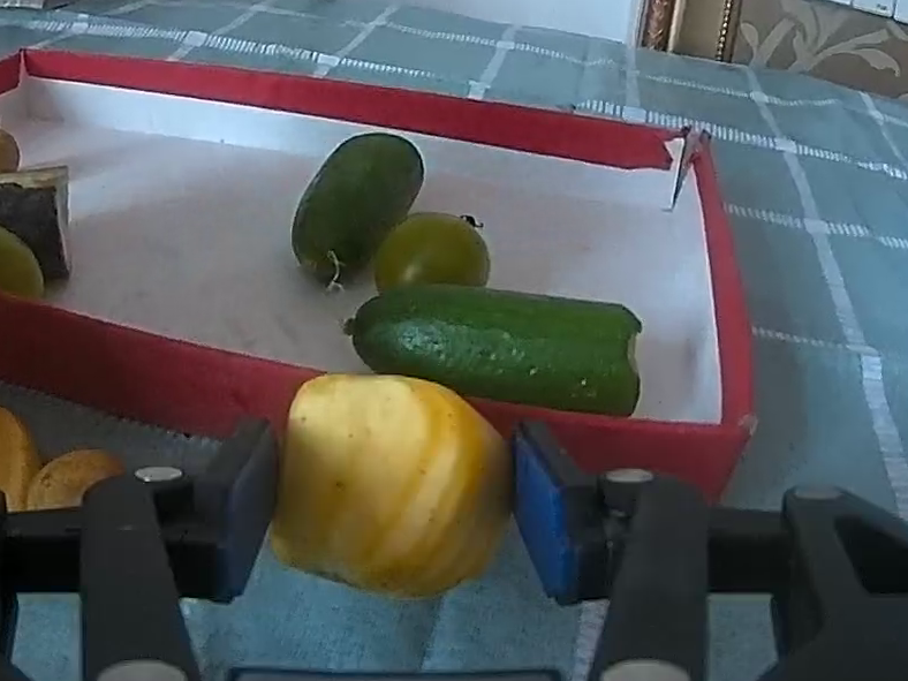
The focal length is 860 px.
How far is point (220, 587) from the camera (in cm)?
9.0
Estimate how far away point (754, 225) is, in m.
0.360
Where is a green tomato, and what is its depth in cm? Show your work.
Pixel: (429, 249)
Edge pixels: (376, 253), (486, 247)
Apparent span = √((486 − 376)² + (253 − 247)²) = 110 px
True span ≈ 3.3 cm
Depth = focal length × true span ÷ apparent span = 860 × 3.3 ÷ 110 = 25.8 cm
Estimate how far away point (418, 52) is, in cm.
54.2
